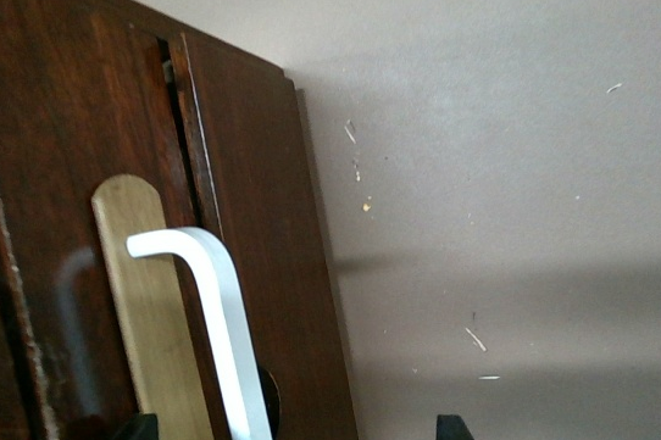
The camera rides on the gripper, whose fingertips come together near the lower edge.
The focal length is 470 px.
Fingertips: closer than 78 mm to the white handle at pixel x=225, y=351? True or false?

True

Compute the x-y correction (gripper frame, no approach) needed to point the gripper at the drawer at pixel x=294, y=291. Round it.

Left 1 cm and up 3 cm

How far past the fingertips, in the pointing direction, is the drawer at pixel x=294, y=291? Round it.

9 cm

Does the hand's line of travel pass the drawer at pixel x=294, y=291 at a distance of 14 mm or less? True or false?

False

